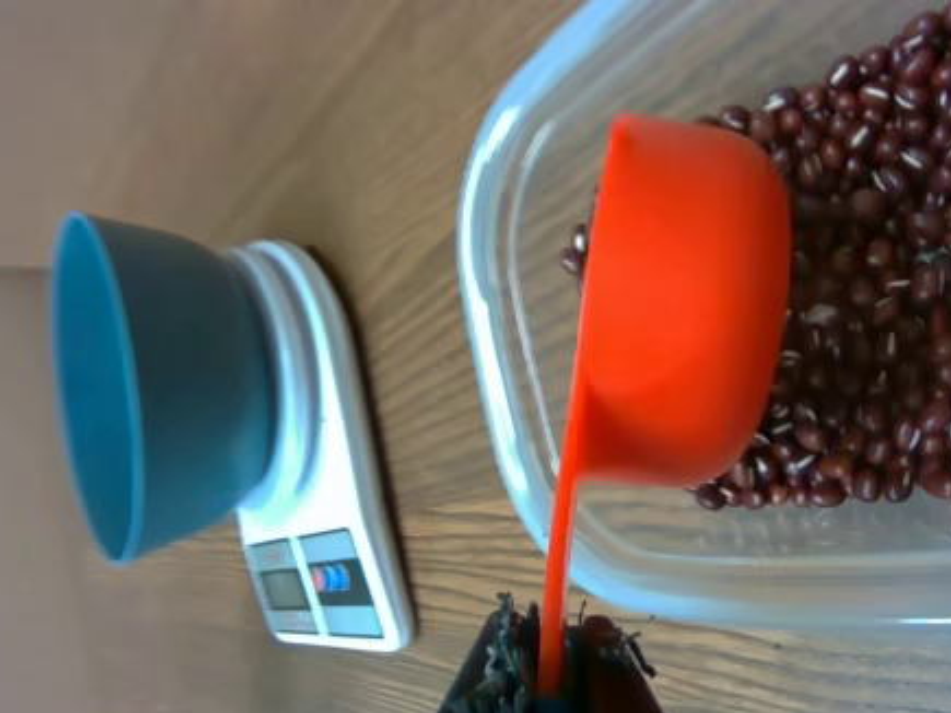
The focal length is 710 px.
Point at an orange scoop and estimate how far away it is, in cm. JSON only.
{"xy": [687, 283], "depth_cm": 10.5}
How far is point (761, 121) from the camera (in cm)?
16.2
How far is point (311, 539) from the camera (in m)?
0.365
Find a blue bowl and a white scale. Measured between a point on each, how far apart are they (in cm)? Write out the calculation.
Blue bowl: at (162, 351), depth: about 28.5 cm
White scale: at (311, 515), depth: about 36.0 cm
Gap across the image: about 8.6 cm
Depth gap = 36.0 - 28.5 = 7.5 cm
Distance = sqrt(gap across the image^2 + depth gap^2) = sqrt(8.6^2 + 7.5^2) = 11.4 cm
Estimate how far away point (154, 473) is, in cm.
28.6
